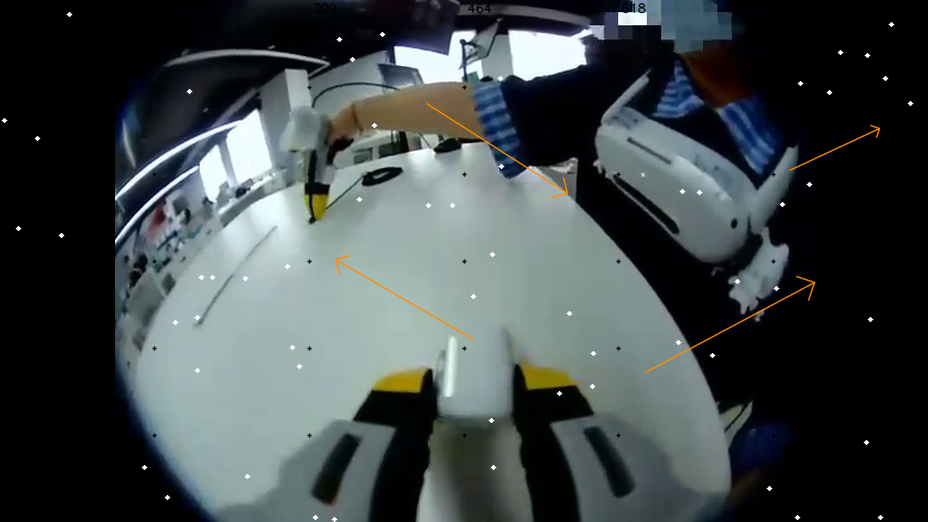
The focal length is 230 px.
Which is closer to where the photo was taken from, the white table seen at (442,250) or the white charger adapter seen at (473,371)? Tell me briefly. The white charger adapter.
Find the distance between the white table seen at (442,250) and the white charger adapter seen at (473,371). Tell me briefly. Best guess: 147 millimetres.
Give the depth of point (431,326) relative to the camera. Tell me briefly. Approximately 157 millimetres.
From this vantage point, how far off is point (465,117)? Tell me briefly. About 300 millimetres from the camera.
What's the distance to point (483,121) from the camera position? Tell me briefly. 293 millimetres, roughly.
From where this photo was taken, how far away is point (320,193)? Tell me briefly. Close to 336 millimetres.
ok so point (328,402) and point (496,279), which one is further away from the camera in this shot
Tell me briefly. Point (496,279), it's more distant.
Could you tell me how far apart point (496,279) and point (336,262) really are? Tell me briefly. Approximately 178 millimetres.
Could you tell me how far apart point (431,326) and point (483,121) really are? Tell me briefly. About 289 millimetres, straight-line.
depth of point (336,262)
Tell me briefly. Close to 236 millimetres.
